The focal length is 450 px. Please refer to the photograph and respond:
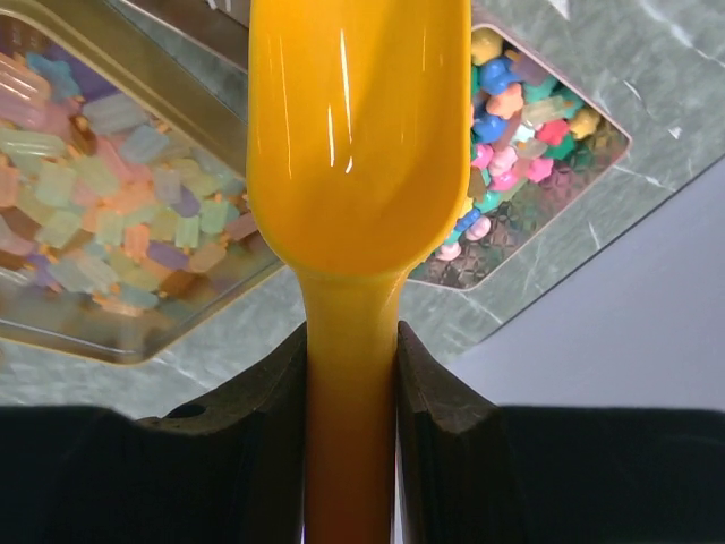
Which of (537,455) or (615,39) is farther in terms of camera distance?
(615,39)

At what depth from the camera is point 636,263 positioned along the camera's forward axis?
1.625ft

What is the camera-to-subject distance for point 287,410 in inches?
3.38

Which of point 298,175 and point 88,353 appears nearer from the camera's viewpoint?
point 298,175

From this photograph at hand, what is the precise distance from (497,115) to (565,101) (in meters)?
0.05

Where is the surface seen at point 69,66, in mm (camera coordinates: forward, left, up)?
(196, 134, 90)

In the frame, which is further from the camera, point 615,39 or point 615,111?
point 615,111

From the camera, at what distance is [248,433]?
0.06 meters

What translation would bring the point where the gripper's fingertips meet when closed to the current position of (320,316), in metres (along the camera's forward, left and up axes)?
(-0.047, 0.006, 0.008)

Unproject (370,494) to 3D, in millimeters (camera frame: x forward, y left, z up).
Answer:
(106, 0, -54)

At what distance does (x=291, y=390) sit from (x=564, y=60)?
29.3cm

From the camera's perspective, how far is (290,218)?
9.9cm

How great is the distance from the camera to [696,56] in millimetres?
317

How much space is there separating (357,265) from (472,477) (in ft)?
0.21

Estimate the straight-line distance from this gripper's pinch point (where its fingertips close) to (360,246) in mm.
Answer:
55

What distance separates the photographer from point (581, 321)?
53.1cm

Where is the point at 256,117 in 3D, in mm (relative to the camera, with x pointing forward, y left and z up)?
(96, 25, 33)

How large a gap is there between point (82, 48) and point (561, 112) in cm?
26.9

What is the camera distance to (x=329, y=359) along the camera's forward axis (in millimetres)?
105

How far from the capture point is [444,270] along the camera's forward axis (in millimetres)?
389

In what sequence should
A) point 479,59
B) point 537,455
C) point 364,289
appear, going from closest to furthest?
point 537,455
point 364,289
point 479,59

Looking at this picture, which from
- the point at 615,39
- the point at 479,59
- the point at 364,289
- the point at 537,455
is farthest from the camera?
the point at 615,39

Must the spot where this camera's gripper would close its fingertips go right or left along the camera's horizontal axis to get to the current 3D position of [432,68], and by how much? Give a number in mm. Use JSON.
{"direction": "right", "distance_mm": 19}

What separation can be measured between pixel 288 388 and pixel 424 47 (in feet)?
0.25

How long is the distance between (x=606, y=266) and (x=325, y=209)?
50.9 cm

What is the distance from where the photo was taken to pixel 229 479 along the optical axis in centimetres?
5.5

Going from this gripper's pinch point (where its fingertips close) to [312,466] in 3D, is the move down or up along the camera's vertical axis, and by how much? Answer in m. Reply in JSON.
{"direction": "down", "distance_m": 0.030}
